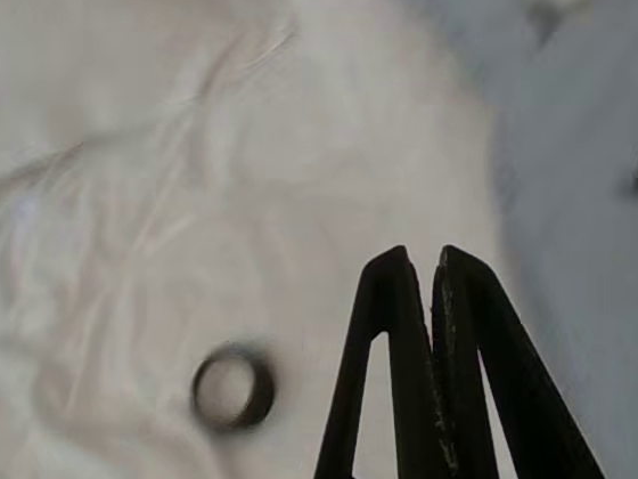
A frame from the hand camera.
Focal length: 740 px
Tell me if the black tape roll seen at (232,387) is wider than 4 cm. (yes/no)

yes

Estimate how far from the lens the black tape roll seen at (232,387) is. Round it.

47 cm

